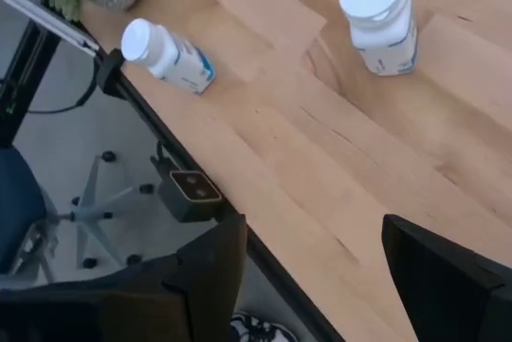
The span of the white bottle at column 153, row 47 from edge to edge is 0.047m.
